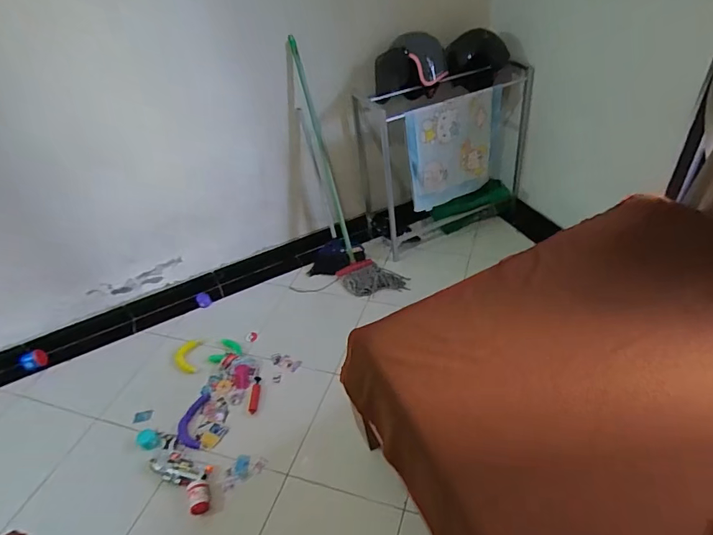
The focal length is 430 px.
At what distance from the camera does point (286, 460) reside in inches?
59.09

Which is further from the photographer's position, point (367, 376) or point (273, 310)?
point (273, 310)

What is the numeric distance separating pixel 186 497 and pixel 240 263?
1.077 m

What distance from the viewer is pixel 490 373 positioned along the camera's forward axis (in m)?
1.017

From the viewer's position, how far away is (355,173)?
83.00 inches

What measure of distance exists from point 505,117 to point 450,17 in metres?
0.515

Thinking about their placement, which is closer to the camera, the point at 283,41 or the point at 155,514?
the point at 155,514

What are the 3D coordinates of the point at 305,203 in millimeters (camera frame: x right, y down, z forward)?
(-237, -306, 2116)

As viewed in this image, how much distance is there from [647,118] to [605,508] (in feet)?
4.175

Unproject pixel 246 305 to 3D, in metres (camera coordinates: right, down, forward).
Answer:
(-0.496, 0.175, 2.048)

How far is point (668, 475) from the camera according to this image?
76.7cm

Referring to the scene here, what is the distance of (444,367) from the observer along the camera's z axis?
106.1cm

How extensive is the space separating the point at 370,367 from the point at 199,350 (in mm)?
987

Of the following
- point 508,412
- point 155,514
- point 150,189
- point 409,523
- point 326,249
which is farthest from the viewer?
point 326,249

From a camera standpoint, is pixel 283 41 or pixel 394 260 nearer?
pixel 283 41

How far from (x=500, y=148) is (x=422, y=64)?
0.671 metres

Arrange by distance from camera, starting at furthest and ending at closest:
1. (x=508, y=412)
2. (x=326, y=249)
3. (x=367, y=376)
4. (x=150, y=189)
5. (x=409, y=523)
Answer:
1. (x=326, y=249)
2. (x=150, y=189)
3. (x=409, y=523)
4. (x=367, y=376)
5. (x=508, y=412)

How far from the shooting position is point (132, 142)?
1798mm

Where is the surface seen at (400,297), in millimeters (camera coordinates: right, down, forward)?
(204, 133, 1953)

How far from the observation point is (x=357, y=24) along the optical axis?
1.770 meters

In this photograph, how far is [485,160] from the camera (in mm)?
1954

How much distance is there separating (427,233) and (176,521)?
1.582 meters

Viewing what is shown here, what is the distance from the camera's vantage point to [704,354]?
3.235 feet
